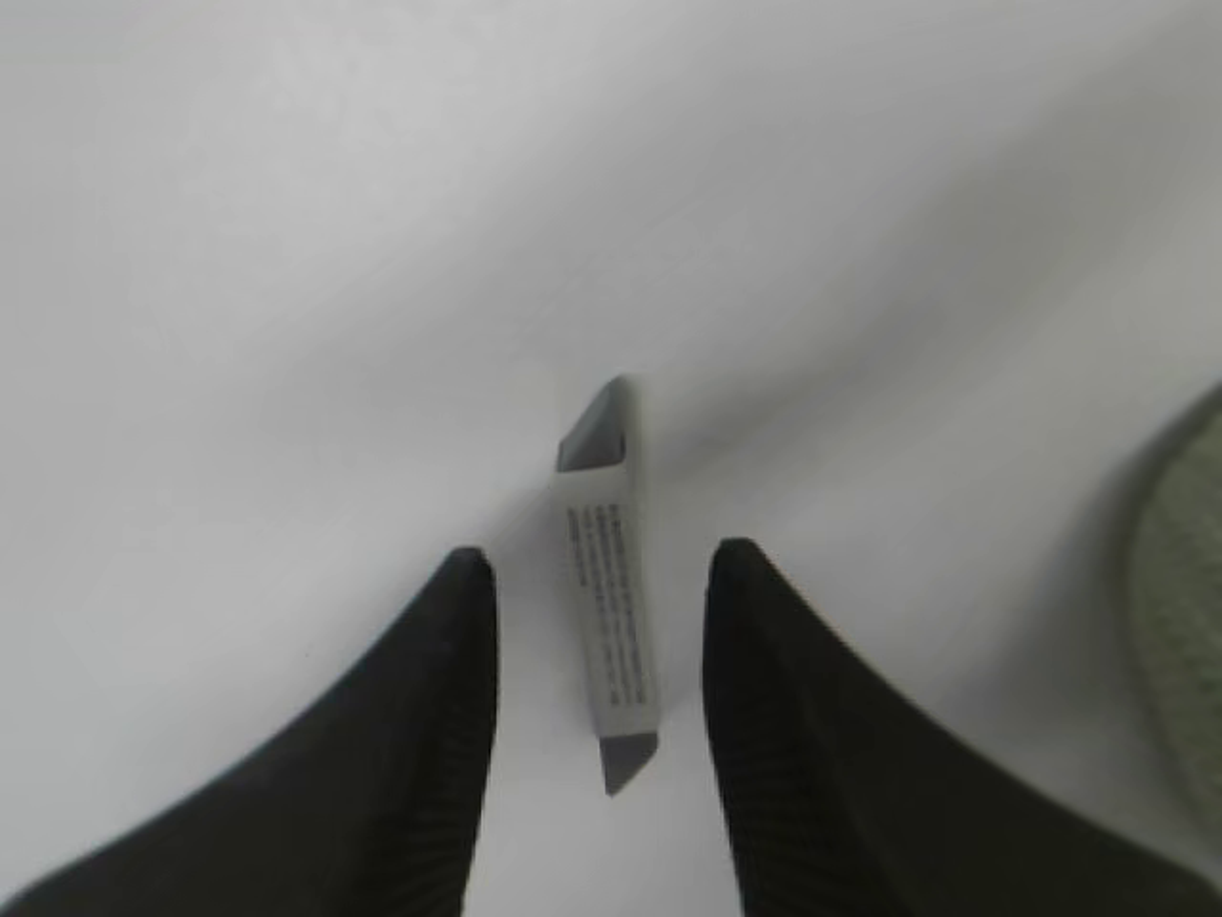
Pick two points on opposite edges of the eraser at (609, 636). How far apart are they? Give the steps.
Physical span ≈ 6.2 cm
Edge pixels: (594, 398), (620, 792)
Apparent span = √((620 - 594)² + (792 - 398)²) = 395 px
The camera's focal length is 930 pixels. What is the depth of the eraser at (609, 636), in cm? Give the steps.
Distance from the camera = focal length · physical span / apparent span = 930 · 6.2 / 395 = 14.6 cm
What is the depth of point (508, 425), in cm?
13.7
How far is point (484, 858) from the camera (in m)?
0.165
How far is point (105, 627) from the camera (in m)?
0.149
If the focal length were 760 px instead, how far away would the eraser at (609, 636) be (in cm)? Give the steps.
Distance from the camera = focal length · physical span / apparent span = 760 · 6.2 / 395 = 11.9 cm
